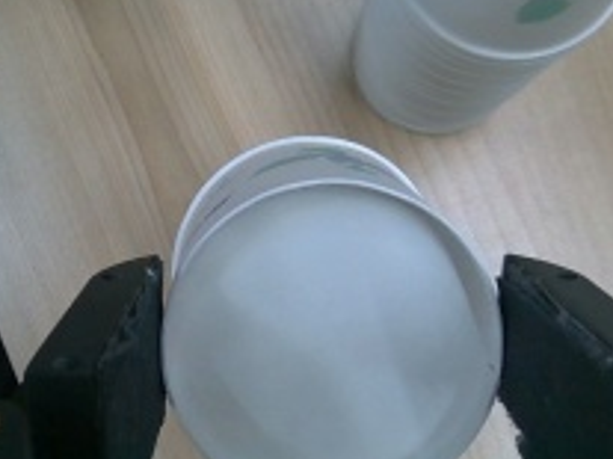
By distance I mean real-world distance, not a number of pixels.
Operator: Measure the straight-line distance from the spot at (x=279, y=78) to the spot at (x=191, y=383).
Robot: 21.8 cm
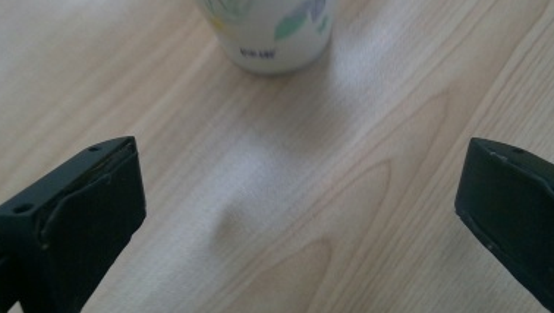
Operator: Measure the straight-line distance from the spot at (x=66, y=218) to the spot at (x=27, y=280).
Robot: 1.2 cm
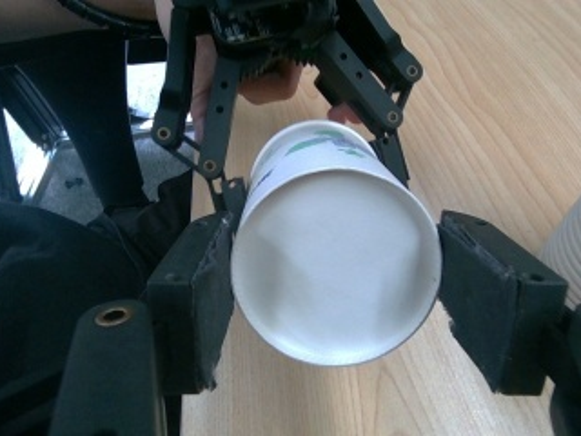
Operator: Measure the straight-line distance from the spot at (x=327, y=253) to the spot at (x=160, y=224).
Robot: 30.7 cm
